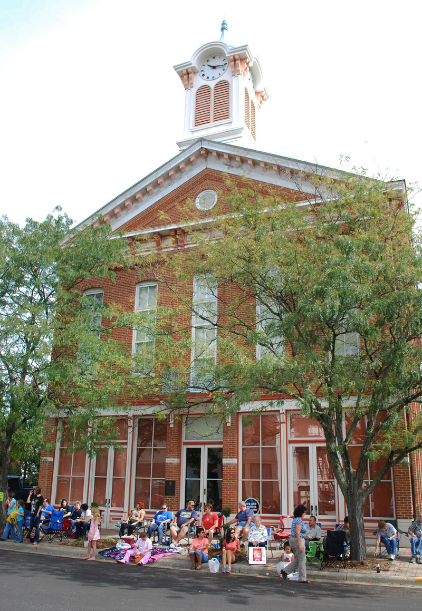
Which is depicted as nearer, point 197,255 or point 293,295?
point 293,295

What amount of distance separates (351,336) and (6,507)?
11355 millimetres

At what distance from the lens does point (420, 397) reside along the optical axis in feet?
38.2

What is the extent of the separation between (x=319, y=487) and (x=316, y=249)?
729cm

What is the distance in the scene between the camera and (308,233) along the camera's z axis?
12336 millimetres

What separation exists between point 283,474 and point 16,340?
8729mm

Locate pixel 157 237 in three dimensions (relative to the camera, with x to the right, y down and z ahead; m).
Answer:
(-1.90, -2.44, 18.92)

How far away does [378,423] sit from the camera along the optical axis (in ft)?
47.8

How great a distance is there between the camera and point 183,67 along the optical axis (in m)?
23.6

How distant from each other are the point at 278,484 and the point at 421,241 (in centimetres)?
814

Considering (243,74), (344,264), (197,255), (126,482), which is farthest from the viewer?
(243,74)

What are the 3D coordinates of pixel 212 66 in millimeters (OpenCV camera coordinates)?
(83, -10681, 23609)

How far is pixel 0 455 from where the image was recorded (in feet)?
59.8

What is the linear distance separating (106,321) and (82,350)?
3228 millimetres

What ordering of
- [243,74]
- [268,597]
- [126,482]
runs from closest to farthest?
[268,597] < [126,482] < [243,74]

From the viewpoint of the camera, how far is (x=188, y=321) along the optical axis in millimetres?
16984

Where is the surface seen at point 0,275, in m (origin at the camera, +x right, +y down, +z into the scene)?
(-6.32, -0.90, 15.89)

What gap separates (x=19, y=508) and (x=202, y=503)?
5.28 metres

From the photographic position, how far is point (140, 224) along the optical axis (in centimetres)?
1959

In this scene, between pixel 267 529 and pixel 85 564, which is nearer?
pixel 85 564

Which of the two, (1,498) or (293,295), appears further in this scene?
(1,498)

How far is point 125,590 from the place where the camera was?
8.93 meters

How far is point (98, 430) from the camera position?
1529cm
